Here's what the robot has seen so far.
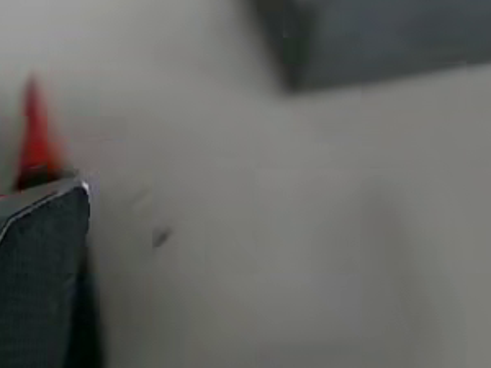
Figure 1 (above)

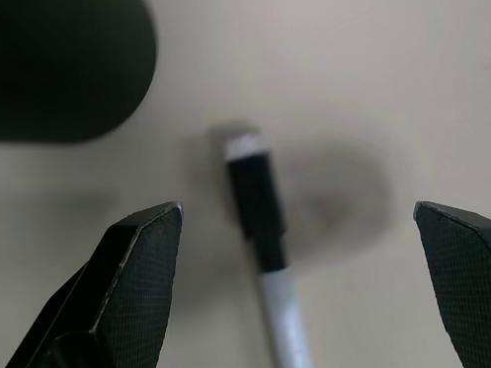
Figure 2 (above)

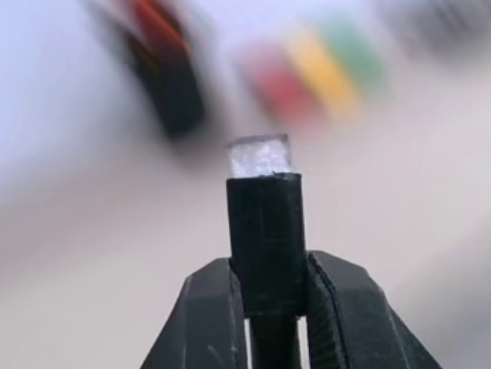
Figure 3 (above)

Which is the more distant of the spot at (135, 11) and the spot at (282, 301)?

the spot at (135, 11)

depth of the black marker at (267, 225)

about 3.9 inches

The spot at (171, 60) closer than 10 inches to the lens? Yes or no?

no

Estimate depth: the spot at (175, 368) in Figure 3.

about 2.7 inches

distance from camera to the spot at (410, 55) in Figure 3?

about 21.3 inches

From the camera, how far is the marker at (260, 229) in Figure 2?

about 4.6 inches

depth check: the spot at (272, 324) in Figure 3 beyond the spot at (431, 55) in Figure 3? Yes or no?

no

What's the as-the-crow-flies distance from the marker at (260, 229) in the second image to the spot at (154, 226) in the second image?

about 1.6 inches

